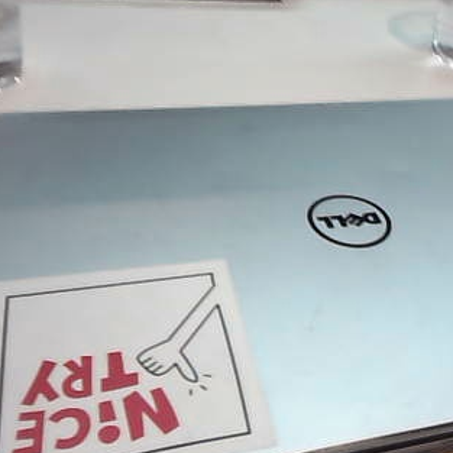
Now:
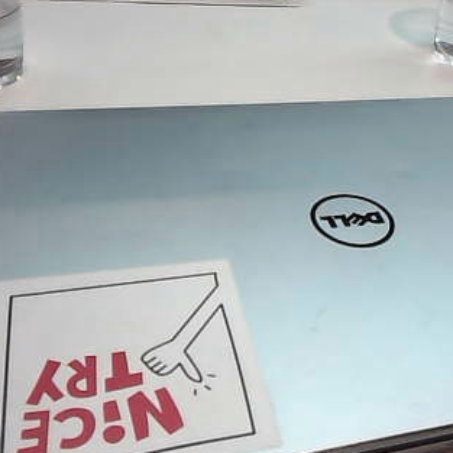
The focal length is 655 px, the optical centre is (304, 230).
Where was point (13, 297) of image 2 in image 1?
[10, 297]
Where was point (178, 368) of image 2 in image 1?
[174, 368]
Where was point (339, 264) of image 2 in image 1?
[336, 264]
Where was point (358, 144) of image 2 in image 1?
[355, 145]
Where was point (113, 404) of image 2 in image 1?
[108, 404]
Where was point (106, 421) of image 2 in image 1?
[101, 421]
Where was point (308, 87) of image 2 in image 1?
[306, 89]
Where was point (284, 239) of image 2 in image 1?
[280, 240]
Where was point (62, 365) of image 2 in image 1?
[58, 365]
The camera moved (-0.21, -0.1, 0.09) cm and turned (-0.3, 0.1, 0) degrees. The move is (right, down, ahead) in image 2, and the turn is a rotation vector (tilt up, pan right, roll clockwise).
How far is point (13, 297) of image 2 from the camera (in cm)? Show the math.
Match in image 1: (10, 297)
Lens distortion: small
Without the rotation = (10, 297) rotated by (0.3, -0.1, 0) degrees = (9, 294)
Shift in x = 9 - 13 = -4 px, too small to triangulate
Depth by eye ≈ 25.0 cm
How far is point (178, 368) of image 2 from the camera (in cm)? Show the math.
Match in image 1: (174, 368)
Lens distortion: small
Without the rotation = (174, 368) rotated by (0.3, -0.1, 0) degrees = (173, 364)
Shift in x = 173 - 178 = -5 px, too small to triangulate
Depth by eye ≈ 23.3 cm
